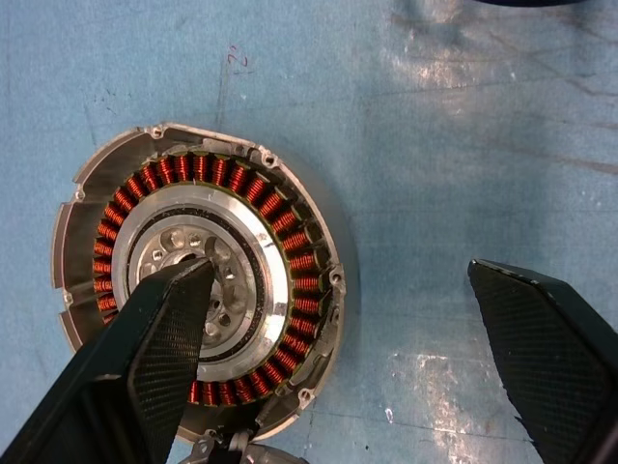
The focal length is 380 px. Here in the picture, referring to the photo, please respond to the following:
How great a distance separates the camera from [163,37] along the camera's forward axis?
5.78 inches

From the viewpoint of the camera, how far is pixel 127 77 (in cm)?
15.5

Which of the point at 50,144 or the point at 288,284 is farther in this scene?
the point at 50,144

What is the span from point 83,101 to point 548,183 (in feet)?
0.596

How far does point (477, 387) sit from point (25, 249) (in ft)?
0.689

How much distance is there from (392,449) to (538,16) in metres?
0.146

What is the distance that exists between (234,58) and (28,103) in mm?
109

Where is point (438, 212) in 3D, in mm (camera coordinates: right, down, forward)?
(42, -7, 120)

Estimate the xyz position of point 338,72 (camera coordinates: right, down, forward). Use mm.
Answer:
(10, -54, 125)

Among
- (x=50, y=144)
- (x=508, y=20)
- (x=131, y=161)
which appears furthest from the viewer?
(x=50, y=144)

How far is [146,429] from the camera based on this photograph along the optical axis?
6.3 cm

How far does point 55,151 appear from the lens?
0.173m

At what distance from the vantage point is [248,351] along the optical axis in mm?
118

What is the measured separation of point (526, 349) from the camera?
77 millimetres

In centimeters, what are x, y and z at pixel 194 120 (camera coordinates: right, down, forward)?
(-4.3, -4.4, 14.5)

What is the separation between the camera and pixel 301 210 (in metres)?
0.114

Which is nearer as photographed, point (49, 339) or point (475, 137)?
point (475, 137)

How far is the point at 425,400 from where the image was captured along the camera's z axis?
0.430 ft

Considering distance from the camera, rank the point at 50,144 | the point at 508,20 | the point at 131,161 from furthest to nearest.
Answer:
the point at 50,144 → the point at 131,161 → the point at 508,20

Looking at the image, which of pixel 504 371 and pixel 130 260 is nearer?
pixel 504 371

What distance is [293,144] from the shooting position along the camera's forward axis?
131mm

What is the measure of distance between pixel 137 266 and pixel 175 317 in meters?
0.057

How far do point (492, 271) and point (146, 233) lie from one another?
0.101 metres
